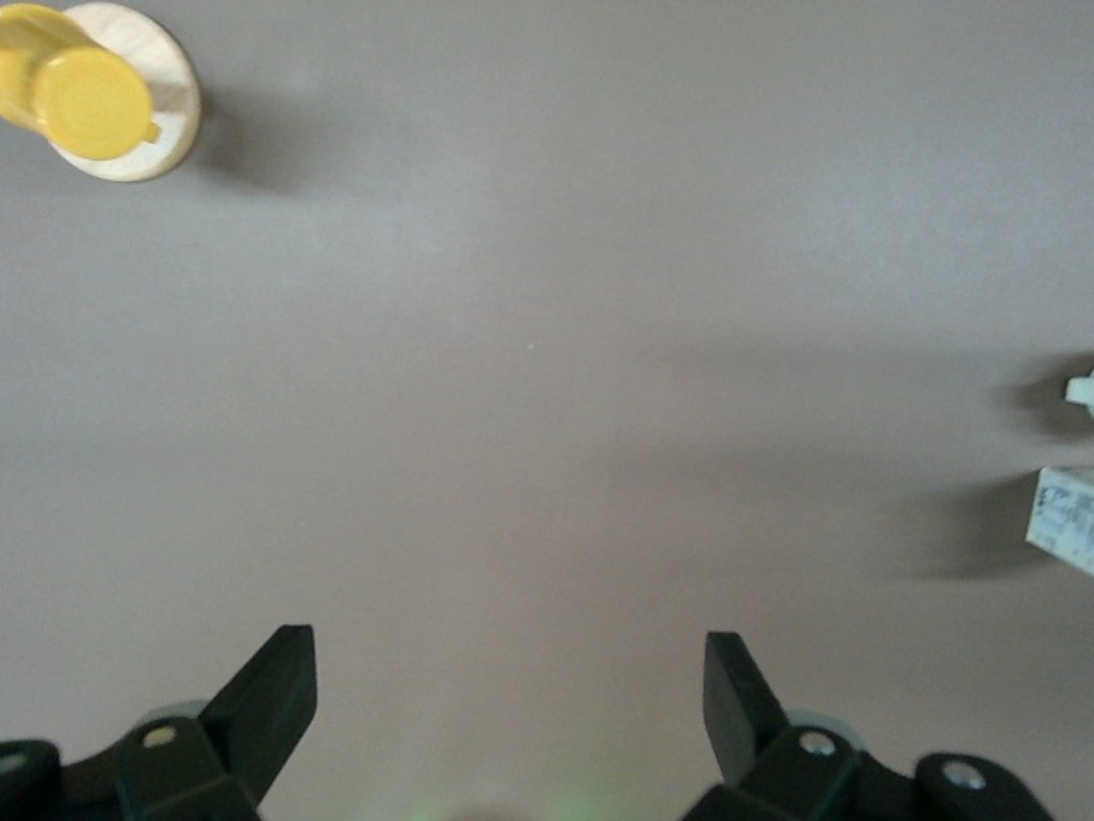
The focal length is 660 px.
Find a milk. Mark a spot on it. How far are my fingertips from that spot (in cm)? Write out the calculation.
Where the fingertips would meet: pixel (510, 668), depth ≈ 16.4 cm
Milk: pixel (1064, 519), depth ≈ 56.9 cm
Ahead = object depth − fingertip depth = 56.9 − 16.4 = 40.5 cm
Right of the fingertips ≈ 45.4 cm
Down from the fingertips ≈ 2.5 cm
Total distance = √(ahead² + right² + down²) = √(40.5² + 45.4² + 2.5²) = 60.9 cm
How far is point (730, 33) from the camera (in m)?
0.524
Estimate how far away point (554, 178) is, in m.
0.548
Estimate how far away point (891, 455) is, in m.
0.596
